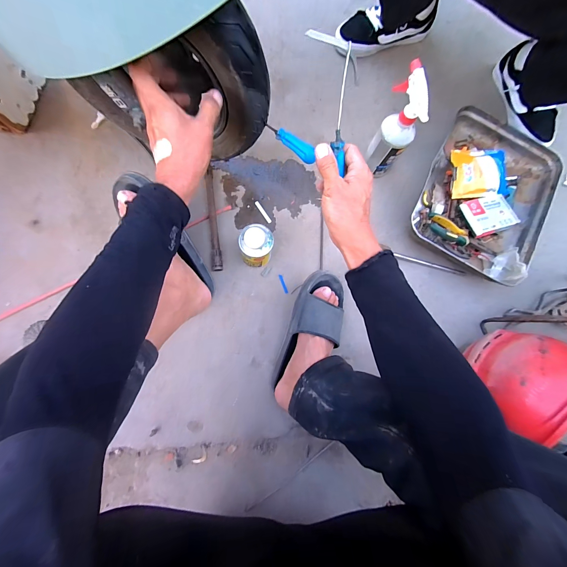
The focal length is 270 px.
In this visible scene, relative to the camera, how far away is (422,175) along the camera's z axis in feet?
2.005

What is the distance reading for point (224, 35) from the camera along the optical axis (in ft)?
1.005

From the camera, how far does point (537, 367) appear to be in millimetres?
423

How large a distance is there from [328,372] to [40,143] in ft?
2.524

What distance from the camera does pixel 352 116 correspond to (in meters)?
0.650

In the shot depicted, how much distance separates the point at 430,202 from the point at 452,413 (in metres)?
0.487

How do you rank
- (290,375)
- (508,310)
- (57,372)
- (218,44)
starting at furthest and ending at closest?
(508,310) → (290,375) → (218,44) → (57,372)

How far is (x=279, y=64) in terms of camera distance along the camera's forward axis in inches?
26.03

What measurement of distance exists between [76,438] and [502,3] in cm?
103.4

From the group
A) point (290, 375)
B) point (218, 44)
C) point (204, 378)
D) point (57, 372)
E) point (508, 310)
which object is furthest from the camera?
point (508, 310)

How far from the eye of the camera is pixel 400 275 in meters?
0.329

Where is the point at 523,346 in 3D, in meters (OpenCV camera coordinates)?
(0.412, 0.107, 0.461)

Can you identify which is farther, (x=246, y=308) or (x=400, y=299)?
(x=246, y=308)

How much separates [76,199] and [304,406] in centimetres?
62.3

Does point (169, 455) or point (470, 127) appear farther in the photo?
point (470, 127)

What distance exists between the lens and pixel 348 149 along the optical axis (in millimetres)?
361

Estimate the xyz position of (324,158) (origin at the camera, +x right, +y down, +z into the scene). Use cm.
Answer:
(5.4, -16.2, 35.0)

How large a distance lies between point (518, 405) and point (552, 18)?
2.384 feet

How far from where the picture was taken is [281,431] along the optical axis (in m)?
0.546

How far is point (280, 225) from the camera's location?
606mm

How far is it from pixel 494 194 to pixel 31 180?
1.021 metres

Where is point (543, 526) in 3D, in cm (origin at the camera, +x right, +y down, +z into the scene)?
(18.5, 17.4, 19.2)

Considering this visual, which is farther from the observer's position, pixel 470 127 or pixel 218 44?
pixel 470 127
